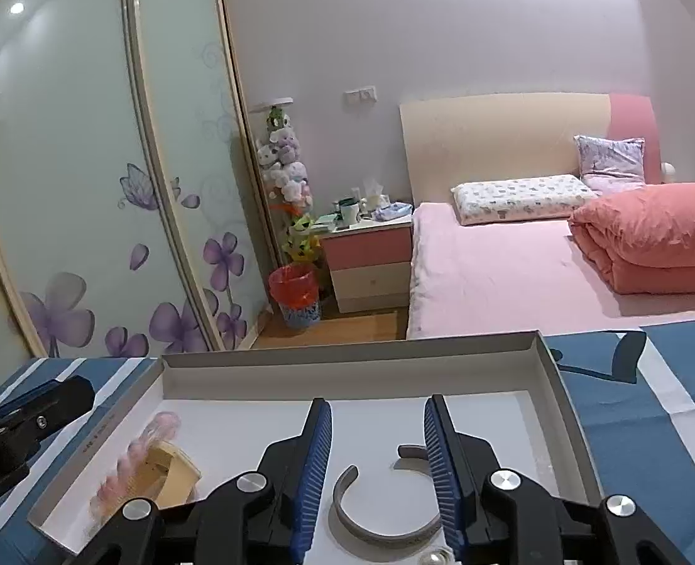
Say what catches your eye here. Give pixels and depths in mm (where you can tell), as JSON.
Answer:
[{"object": "pink bracelet", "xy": [128, 472]}, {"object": "pearl earring", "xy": [433, 564], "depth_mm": 142}, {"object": "grey open cuff", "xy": [373, 532], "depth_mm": 169}]

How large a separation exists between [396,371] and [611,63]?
7.611 feet

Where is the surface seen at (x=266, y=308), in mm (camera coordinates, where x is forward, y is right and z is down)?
(2221, -473, 145)

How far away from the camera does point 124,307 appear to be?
1.191 metres

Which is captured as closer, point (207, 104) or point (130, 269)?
point (130, 269)

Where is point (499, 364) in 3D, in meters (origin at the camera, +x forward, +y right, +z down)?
(0.258, 0.108, 0.058)

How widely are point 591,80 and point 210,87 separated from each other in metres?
2.056

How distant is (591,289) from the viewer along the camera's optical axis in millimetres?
940

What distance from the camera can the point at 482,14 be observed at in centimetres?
163.7

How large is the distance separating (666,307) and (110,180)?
5.817 ft

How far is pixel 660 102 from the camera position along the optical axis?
1535 mm

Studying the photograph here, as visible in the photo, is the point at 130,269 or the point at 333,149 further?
the point at 333,149

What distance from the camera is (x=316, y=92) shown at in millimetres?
1992

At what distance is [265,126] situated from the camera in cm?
200.8

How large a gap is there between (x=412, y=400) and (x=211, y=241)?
5.412 ft

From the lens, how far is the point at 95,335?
3.429 feet

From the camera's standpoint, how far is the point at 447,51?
1766mm

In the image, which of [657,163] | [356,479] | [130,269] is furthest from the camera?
[657,163]
